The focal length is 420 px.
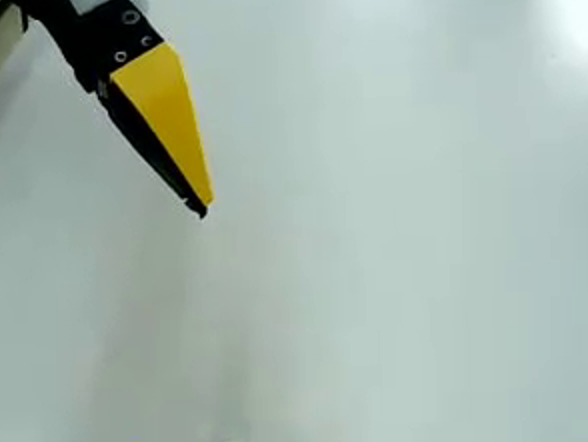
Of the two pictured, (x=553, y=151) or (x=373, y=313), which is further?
(x=553, y=151)

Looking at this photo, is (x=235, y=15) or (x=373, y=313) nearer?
(x=373, y=313)

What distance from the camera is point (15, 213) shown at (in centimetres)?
18.2

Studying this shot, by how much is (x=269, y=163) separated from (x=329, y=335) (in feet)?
0.28

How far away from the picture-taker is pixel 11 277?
0.553 feet

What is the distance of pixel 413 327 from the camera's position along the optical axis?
0.597ft

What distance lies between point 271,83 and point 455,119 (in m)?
0.11

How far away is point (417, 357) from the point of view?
0.18m

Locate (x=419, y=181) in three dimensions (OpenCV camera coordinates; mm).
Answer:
(65, -21, 213)

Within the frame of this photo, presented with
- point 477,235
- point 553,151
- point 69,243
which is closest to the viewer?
point 69,243

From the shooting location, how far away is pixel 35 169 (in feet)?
0.63

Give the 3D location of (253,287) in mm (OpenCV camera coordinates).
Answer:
(-17, 29, 181)

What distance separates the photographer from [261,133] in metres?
0.21

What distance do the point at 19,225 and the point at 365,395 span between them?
0.603 ft

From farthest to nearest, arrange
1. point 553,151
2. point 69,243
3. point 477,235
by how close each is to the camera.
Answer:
point 553,151 → point 477,235 → point 69,243

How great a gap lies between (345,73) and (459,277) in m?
0.13

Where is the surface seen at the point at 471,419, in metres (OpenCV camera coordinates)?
(0.085, 0.086, 0.168)

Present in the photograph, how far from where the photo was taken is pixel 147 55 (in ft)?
0.37

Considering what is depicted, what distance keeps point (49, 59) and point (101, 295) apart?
0.17m

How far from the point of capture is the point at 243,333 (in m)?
0.17

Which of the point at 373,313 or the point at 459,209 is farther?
the point at 459,209

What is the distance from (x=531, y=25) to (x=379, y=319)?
0.963 ft

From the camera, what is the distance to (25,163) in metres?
0.19
